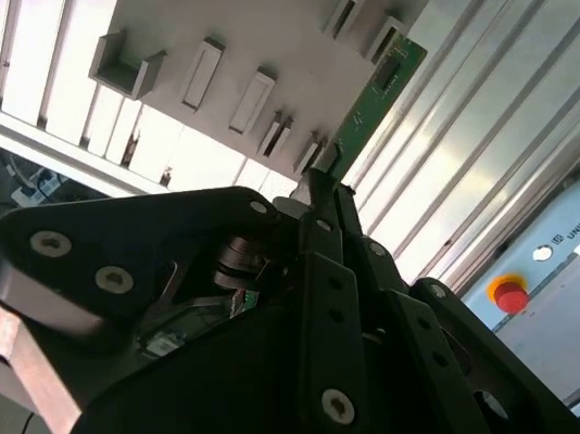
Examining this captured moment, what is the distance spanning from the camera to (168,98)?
36.4 cm

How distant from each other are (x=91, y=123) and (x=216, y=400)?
384mm

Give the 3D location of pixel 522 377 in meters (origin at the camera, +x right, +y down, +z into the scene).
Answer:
(0.055, 0.038, 0.100)

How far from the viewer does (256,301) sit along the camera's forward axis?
0.117 m

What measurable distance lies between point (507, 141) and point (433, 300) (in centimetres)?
31.2

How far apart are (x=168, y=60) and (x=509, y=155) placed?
306 millimetres

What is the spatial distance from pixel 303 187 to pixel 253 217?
1.93 inches

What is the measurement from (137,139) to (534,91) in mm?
348

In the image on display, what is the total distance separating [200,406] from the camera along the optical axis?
0.208 feet

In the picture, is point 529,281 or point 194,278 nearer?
point 194,278

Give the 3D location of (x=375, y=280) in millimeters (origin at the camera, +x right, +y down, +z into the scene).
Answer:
(23, 17, 115)

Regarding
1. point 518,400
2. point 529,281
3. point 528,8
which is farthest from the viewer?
point 529,281

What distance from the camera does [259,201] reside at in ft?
0.398

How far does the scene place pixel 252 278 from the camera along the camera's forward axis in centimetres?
11.6

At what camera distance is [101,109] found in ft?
1.252

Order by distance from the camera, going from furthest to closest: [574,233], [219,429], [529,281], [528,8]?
[529,281] → [574,233] → [528,8] → [219,429]

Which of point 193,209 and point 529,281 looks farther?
point 529,281

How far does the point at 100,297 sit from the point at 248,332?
27 millimetres

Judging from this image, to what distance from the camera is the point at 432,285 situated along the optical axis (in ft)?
0.409

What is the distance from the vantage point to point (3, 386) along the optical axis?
0.275 ft

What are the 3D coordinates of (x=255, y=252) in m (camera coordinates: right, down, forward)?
(-0.009, 0.009, 0.115)

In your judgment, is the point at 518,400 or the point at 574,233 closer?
the point at 518,400

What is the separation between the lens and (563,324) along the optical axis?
44.0 cm
